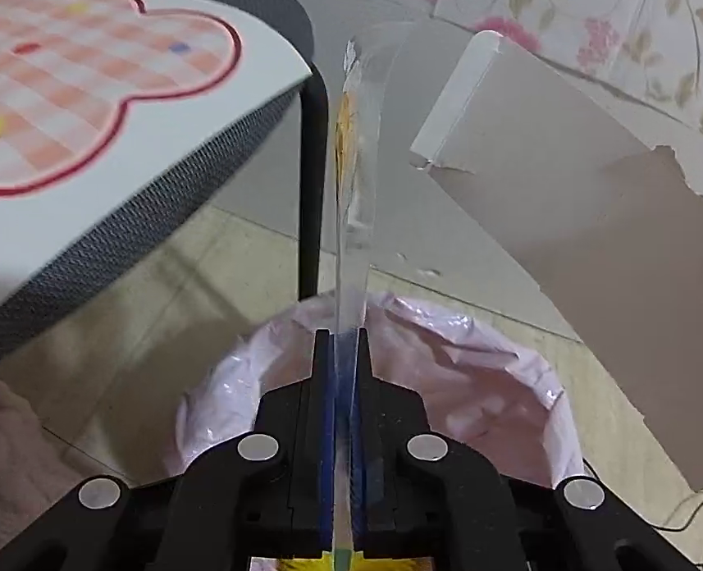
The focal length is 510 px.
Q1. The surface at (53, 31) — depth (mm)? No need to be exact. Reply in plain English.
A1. Looks like 211 mm.

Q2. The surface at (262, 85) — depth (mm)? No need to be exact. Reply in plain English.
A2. Looks like 222 mm.

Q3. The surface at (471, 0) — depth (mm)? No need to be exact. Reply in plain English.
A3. Looks like 469 mm.

